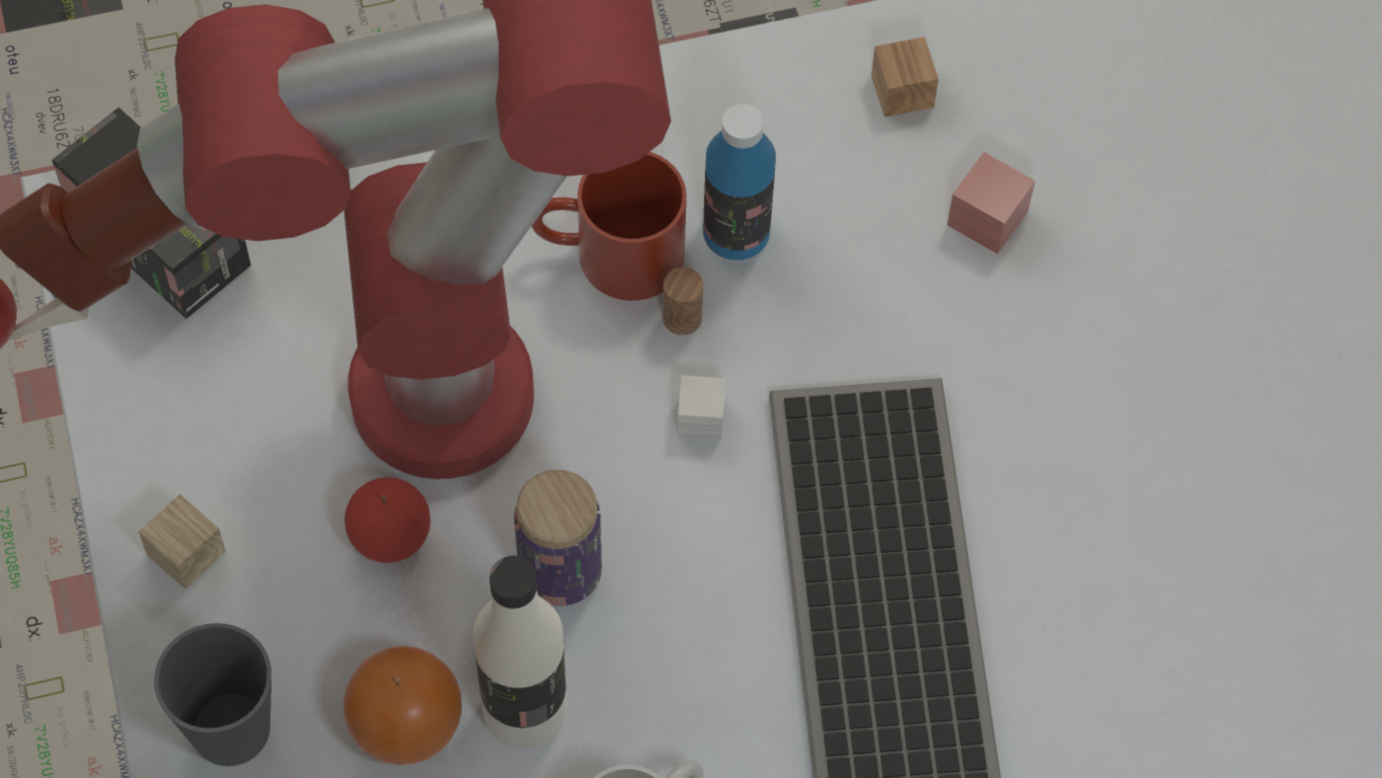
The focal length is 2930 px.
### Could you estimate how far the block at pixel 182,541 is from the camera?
2.09 meters

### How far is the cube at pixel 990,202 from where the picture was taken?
2.22 meters

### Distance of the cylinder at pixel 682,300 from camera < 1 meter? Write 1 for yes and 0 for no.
0

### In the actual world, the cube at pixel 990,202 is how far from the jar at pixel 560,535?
0.45 meters

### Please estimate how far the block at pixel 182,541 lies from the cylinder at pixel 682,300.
0.41 meters

